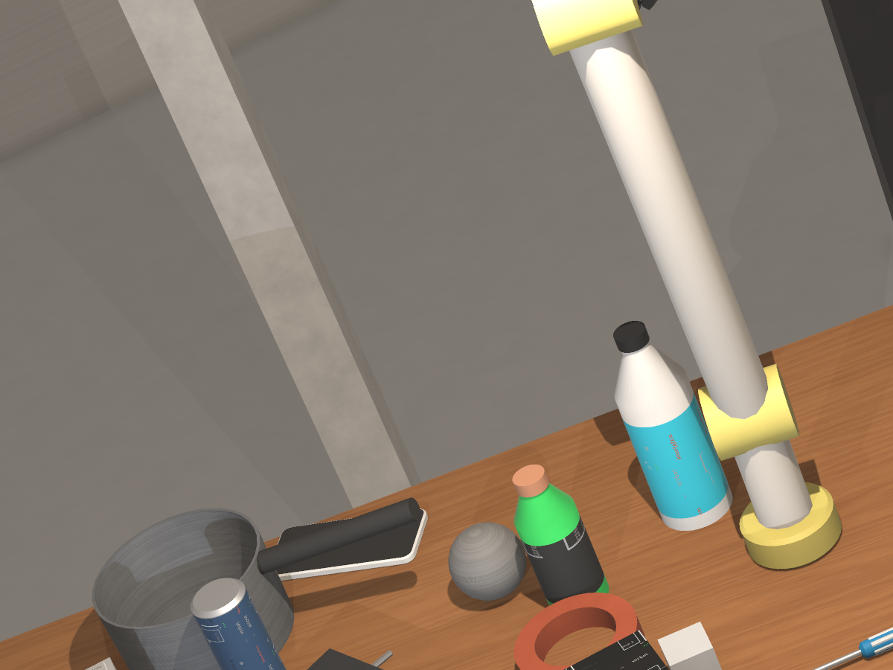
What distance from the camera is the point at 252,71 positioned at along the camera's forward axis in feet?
19.992

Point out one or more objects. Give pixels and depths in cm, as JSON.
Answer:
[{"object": "pot", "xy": [201, 557], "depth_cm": 305.6}]

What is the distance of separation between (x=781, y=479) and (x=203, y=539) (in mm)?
602

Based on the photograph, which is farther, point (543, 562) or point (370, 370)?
point (370, 370)

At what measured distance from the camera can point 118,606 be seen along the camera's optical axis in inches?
118.72

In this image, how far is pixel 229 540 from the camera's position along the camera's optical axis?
119.50 inches

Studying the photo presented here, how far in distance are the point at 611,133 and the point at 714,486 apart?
0.512m

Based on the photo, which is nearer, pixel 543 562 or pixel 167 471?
pixel 543 562

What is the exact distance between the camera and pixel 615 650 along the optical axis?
2668 millimetres

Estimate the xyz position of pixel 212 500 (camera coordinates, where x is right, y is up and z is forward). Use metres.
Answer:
(-0.366, -0.259, 4.931)

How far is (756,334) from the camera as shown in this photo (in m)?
4.784

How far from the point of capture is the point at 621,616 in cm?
278.9

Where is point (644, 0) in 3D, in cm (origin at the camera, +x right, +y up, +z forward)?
(18.6, 31.4, 296.7)

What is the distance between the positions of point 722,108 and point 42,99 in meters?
1.465

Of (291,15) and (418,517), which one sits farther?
(291,15)

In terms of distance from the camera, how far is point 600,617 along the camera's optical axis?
9.240 ft

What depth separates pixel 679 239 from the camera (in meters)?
2.559

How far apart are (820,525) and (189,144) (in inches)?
55.21
